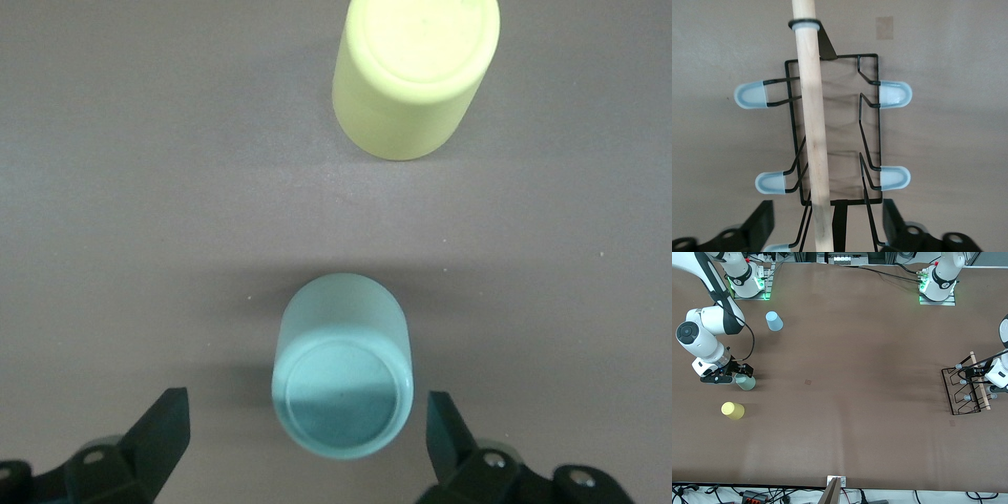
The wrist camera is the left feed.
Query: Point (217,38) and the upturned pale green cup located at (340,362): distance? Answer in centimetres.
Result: Approx. 19.1 cm.
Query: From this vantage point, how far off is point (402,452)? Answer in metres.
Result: Approx. 0.242 m.
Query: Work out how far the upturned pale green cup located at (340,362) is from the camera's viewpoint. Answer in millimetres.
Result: Approx. 155 mm.
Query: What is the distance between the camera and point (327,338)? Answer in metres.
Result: Approx. 0.156 m.
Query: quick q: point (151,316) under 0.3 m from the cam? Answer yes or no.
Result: Yes.
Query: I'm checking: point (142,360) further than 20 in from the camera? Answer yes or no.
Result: No.
